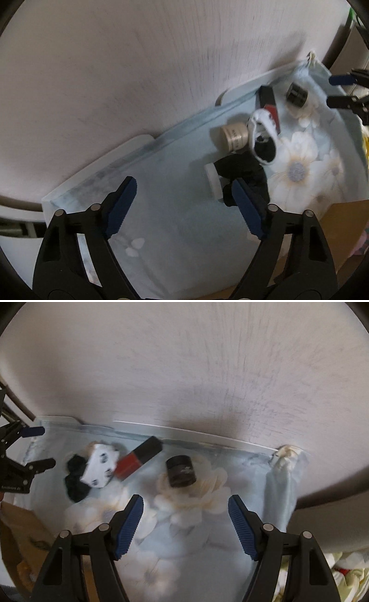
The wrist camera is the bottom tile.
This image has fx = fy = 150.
Find the distance between the white spotted sock seen at (99,469) and the camera.
The camera sees the white spotted sock seen at (99,469) at a depth of 17.9 cm.
Taking depth into account, what's the distance between the table seen at (208,538) and the black cloth seen at (75,483)?
Straight-line distance, the table seen at (208,538) to the black cloth seen at (75,483): 21.3 cm.
Depth reading at the black cloth seen at (75,483)?
Along the camera's viewing axis, the black cloth seen at (75,483) is 18.3 cm out.
How far away does the table seen at (208,538) sit from the point where this was shot?
Seen from the camera, the table seen at (208,538) lies at a depth of 16.2 cm.
